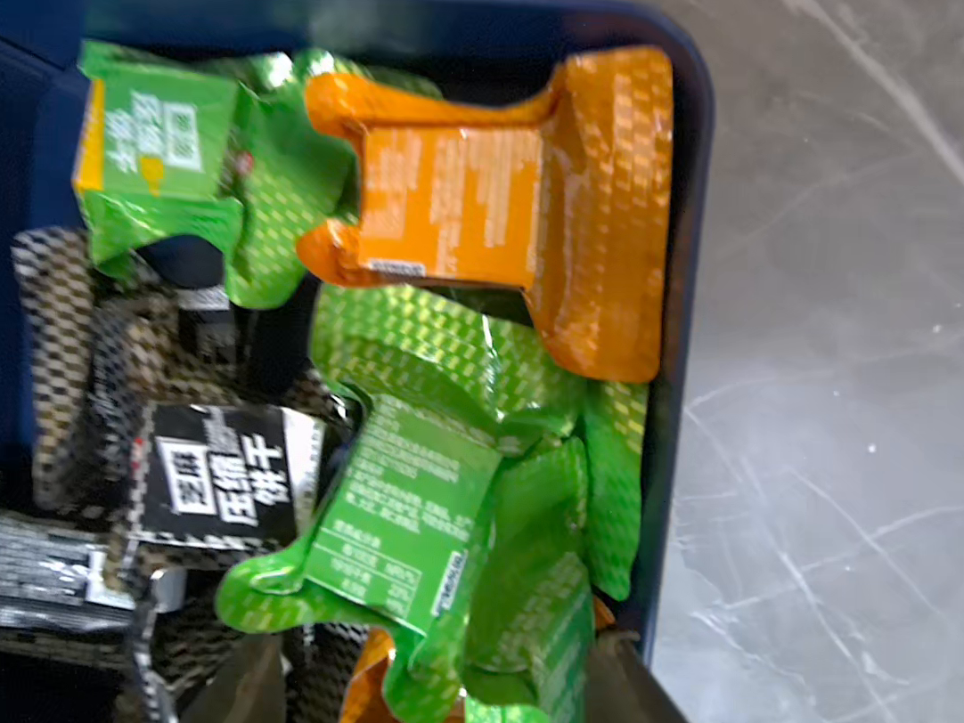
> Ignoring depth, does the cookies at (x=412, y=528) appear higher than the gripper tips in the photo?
Yes.
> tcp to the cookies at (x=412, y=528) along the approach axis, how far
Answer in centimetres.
Something like 3.9 cm.
